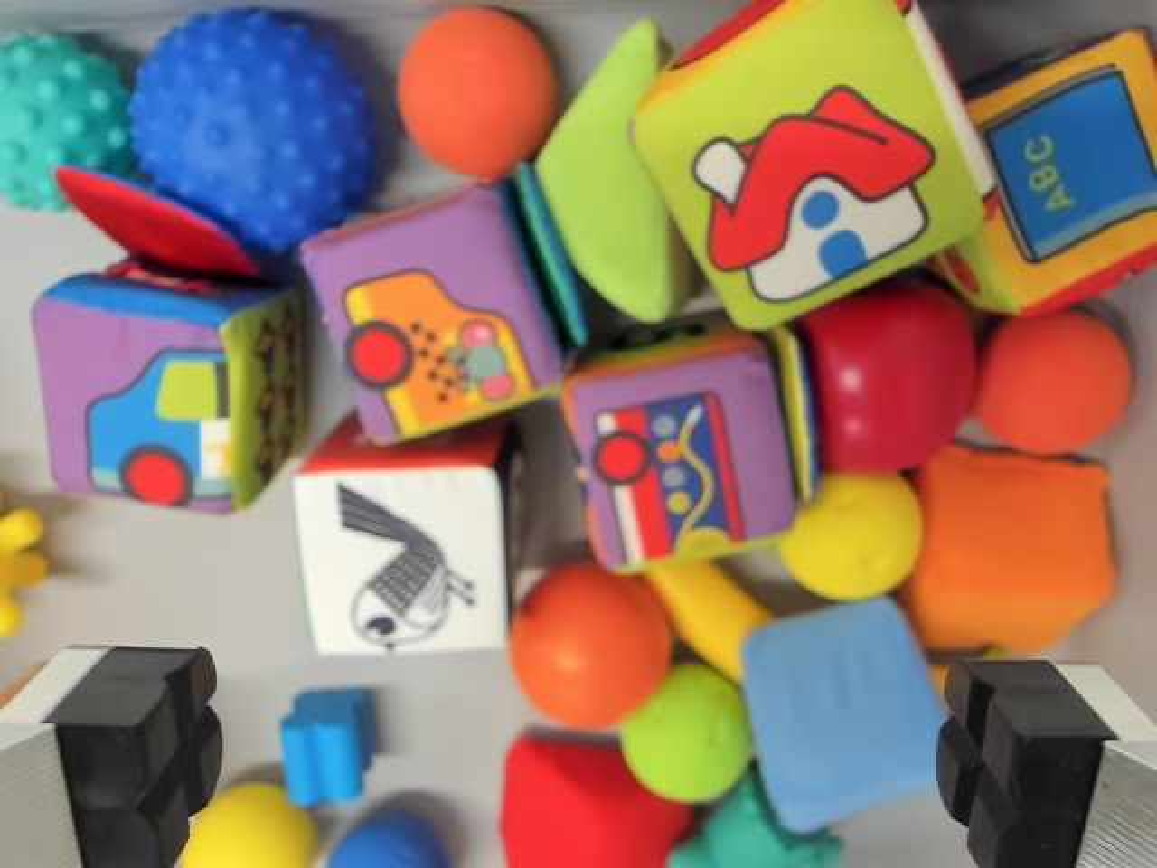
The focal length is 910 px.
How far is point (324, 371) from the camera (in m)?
0.408
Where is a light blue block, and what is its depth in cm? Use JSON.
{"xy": [841, 711], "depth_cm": 37.7}
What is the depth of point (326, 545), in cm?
34.8
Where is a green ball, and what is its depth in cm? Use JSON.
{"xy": [687, 733], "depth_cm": 40.1}
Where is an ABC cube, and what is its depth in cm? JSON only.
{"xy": [1067, 163], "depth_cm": 31.3}
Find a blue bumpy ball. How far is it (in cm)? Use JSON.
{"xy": [253, 118], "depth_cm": 30.7}
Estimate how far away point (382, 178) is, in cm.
38.9
